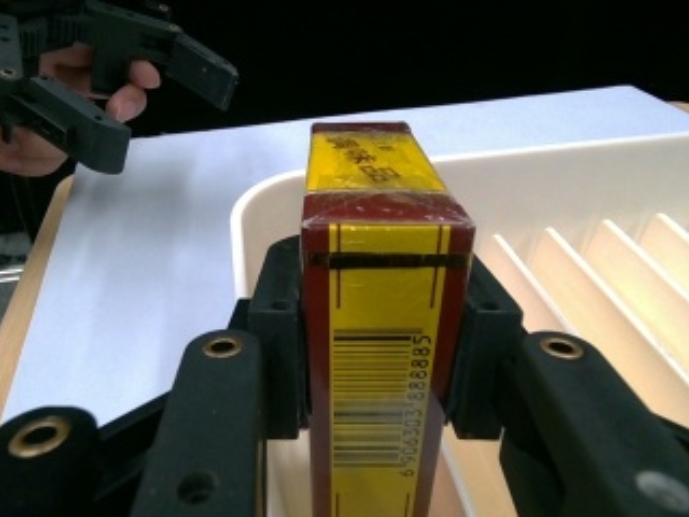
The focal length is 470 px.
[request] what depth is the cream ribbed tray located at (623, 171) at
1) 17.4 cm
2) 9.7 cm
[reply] 1) 17.4 cm
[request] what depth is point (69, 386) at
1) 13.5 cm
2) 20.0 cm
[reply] 2) 20.0 cm
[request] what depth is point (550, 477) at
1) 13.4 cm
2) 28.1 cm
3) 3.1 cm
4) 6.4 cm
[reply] 4) 6.4 cm
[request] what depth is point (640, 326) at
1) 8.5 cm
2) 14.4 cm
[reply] 2) 14.4 cm
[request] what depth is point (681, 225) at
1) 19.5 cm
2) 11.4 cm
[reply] 1) 19.5 cm
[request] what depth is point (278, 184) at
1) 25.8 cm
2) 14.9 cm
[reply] 2) 14.9 cm
